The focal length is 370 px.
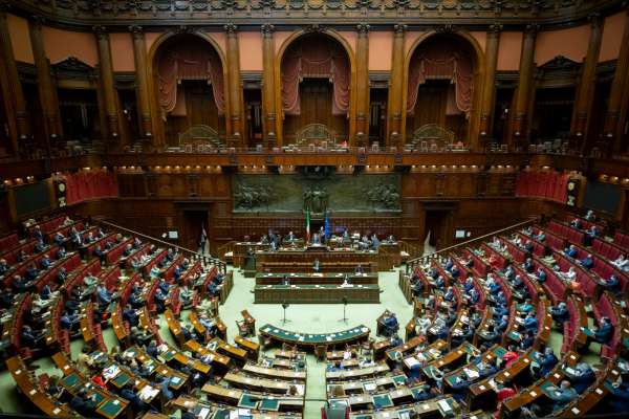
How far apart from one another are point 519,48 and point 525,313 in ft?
45.0

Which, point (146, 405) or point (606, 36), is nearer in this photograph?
point (146, 405)

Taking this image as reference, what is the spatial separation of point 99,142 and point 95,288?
10209mm

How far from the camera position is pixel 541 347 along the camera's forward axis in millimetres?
8414

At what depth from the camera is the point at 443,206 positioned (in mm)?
18438

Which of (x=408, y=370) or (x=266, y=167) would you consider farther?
(x=266, y=167)

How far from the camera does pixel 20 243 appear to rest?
13.2 meters

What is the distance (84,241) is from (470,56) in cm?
1966

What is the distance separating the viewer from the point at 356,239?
17703mm

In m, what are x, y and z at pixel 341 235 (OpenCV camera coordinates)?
(1.32, 1.27, 18.47)

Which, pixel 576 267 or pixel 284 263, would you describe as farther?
pixel 284 263

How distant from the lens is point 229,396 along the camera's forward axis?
7781mm

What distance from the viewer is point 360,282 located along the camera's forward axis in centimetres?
1441

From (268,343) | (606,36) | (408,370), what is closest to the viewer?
(408,370)

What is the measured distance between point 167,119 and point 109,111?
2.86 metres

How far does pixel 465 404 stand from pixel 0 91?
62.1 feet

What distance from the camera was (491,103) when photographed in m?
18.3

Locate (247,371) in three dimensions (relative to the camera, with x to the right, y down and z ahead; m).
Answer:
(-1.58, 3.84, 8.84)

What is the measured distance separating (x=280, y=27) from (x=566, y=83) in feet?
44.2

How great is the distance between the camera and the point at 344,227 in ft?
60.9

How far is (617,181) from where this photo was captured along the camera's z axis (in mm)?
13898

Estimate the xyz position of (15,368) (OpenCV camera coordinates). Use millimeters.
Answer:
(-5743, 3047, 7156)

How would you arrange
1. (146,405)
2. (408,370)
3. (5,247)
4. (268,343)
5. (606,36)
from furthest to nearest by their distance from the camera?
(606,36), (5,247), (268,343), (408,370), (146,405)
